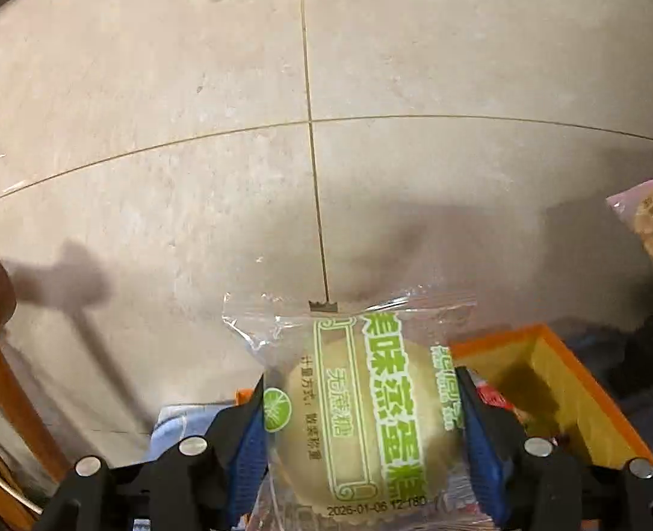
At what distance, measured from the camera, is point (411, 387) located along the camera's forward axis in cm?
8.7

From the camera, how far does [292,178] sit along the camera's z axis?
0.30 m

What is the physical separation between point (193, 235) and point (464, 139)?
25.1 cm

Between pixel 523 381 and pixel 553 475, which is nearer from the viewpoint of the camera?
pixel 553 475

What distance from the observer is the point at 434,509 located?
8.6cm

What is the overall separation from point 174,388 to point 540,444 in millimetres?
452

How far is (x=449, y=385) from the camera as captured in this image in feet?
0.30

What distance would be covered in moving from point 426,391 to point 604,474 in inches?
2.02

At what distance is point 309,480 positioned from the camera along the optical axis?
8.1cm

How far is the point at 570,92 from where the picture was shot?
0.839 ft

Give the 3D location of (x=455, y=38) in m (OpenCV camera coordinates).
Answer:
(0.096, -0.181, 0.239)

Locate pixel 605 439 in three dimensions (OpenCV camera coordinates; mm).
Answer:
(261, 164, 246)

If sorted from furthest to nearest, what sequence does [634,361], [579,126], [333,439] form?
[634,361]
[579,126]
[333,439]

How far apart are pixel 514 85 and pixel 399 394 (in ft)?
0.94

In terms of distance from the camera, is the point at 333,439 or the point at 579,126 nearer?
the point at 333,439

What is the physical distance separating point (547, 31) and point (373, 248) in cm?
26.0

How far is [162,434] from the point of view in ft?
1.32

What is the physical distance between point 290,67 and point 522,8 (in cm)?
19.8

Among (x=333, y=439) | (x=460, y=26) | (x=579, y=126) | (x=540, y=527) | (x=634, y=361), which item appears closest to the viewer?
(x=540, y=527)

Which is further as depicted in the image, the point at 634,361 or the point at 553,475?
the point at 634,361

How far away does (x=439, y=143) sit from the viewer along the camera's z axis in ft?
0.94

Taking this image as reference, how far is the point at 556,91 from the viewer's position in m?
0.26

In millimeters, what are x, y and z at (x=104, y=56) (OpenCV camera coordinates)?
(-189, -173, 230)
